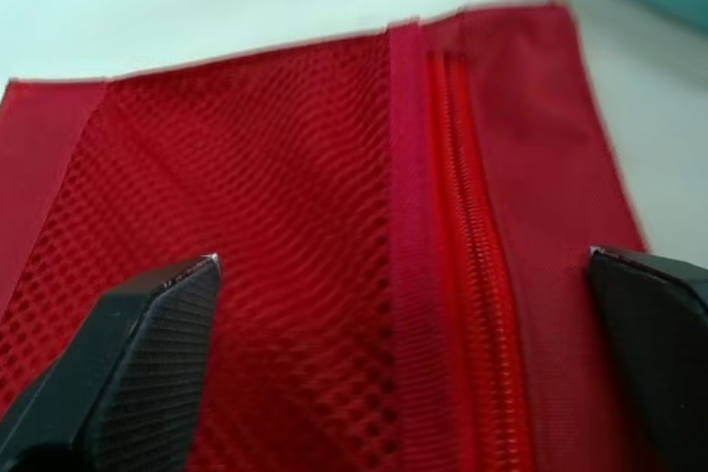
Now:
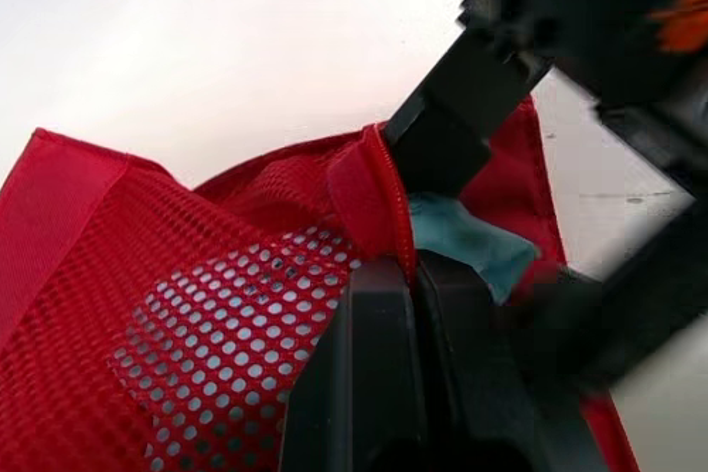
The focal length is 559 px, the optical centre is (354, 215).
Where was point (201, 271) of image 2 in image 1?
moved
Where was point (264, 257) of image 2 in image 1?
moved
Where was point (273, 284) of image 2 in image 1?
moved
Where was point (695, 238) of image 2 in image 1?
moved
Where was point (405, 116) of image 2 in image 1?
moved
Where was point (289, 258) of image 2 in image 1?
moved
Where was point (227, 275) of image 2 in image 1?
moved
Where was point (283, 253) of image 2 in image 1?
moved
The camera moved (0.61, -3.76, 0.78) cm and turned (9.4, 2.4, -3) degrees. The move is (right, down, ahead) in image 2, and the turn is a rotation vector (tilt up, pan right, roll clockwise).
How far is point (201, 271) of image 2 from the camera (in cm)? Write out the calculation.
Match in image 1: it moved, so can't triangulate
Depth ≈ 13.8 cm
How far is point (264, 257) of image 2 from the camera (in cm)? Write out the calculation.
Match in image 1: it moved, so can't triangulate
Depth ≈ 13.3 cm
